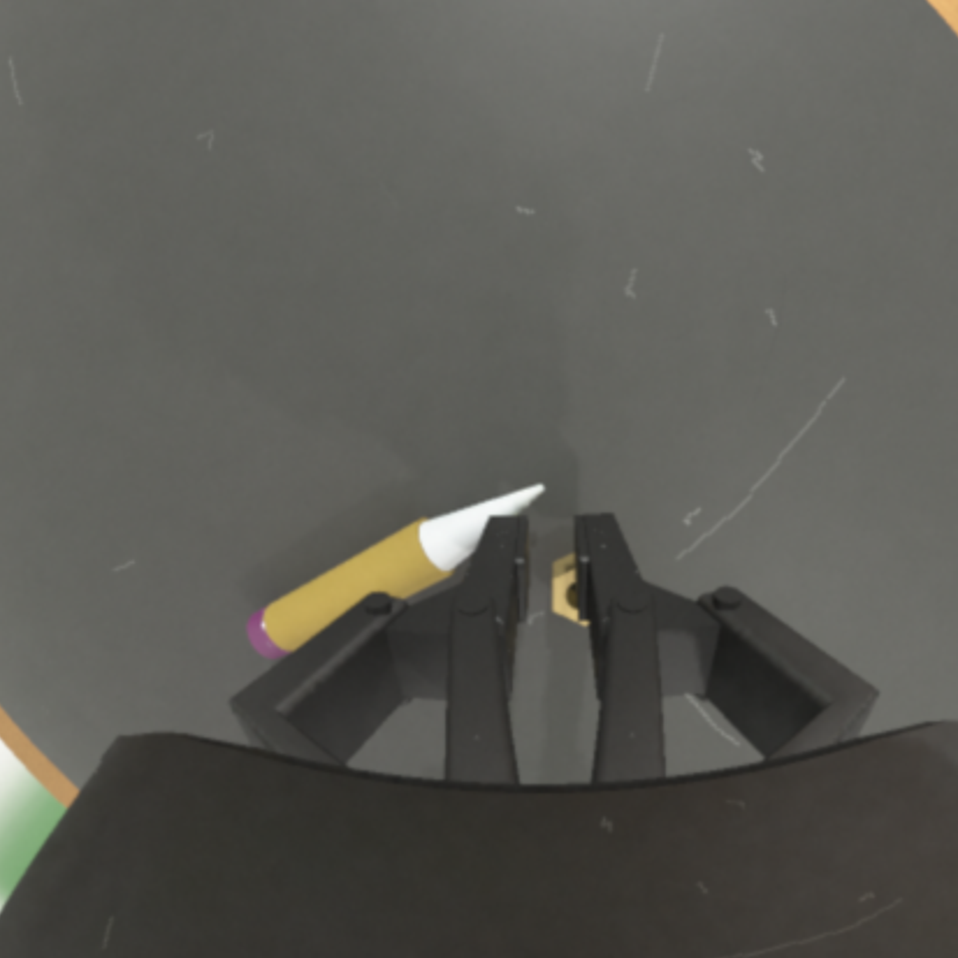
Where does the marker sit laterally compared with the fingertips in inches?
Left: 1.6 inches.
need to line up on the spot at pixel (x=451, y=309), how much each way
I need it in inches.
Left: 0.9 inches, up: 2.0 inches.
At what distance from the camera does the marker appear in inches?
4.2 inches.
Tell me how far into the scene the spot at pixel (x=451, y=309) sits, measured from the camera. I need it in inches.
4.3 inches.
What vertical offset, in the gripper frame, lies between the marker and the gripper's approach axis in inches?
Down: 0.3 inches.
